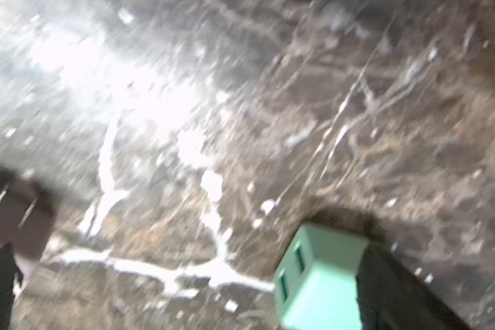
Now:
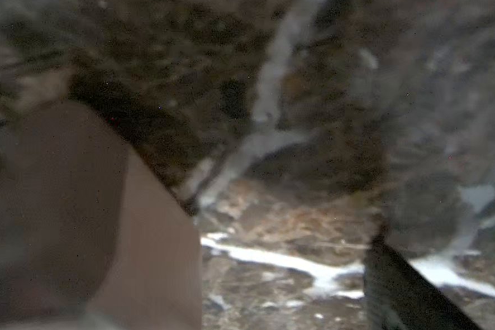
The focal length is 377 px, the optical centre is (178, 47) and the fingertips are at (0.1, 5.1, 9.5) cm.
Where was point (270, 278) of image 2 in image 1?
[141, 283]
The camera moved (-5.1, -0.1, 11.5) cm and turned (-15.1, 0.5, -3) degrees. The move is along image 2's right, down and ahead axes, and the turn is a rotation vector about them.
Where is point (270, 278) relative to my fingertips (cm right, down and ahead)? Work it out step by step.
In image 1: (141, 283)
Lens distortion: small
Corrected for the turn = (141, 283) rotated by (15.1, -0.5, 3) degrees = (134, 160)
Parallax in x = 134 - 270 = -136 px
Pixels from centre = 134 - 178 = -44 px
Depth = (focal length * move right - pixels from centre * move ahead) / parallax = (377 * (-5.1) - (-44) * 11.5) / (-136) = (-1922.7 - (-506)) / (-136) = -1416.7 / (-136) = 10.4 cm
Right of the camera: about 2.5 cm
Down from the camera: about 6.0 cm
Offset = (right, down, depth) - fingertips = (2.5, 6.0, 10.4) - (0.1, 5.1, 9.5) = (2.4, 0.9, 0.9) cm
Is that point where the fingertips would close? maybe
